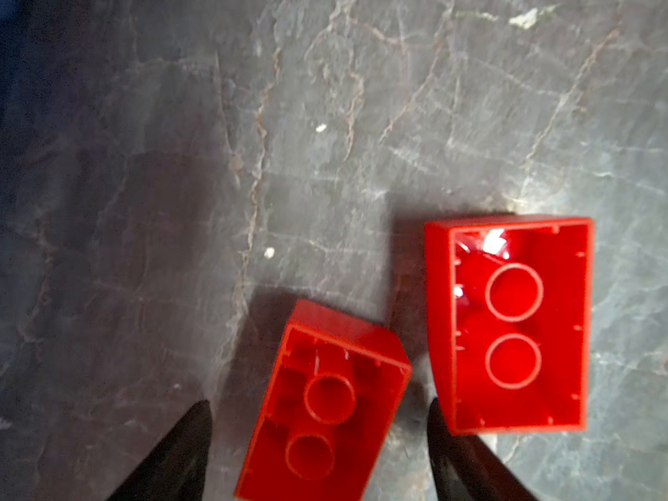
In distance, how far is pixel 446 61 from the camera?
0.087 metres

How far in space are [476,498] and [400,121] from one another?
89 millimetres

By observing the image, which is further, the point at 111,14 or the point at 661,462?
the point at 661,462

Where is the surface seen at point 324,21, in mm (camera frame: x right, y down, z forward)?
(-3, -61, 86)

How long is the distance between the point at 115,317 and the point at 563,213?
14.3cm

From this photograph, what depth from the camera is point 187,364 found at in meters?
0.101

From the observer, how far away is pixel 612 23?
8.6cm

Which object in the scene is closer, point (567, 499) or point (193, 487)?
point (193, 487)

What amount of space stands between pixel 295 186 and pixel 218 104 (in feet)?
0.106

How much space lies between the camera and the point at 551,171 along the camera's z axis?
92mm

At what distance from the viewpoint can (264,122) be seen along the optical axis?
0.294ft

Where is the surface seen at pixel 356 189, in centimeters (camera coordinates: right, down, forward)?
(0.7, -1.7, 9.3)

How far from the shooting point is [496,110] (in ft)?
0.293

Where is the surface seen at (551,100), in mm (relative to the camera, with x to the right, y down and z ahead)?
(61, -40, 89)

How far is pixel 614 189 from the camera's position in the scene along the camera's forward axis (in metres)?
0.093

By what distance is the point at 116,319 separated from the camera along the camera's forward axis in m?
0.099

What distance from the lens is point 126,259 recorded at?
96 mm

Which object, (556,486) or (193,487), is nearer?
(193,487)

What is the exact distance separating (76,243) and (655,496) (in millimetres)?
203

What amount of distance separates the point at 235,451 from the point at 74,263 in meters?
0.080

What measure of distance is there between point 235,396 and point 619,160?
0.135 m
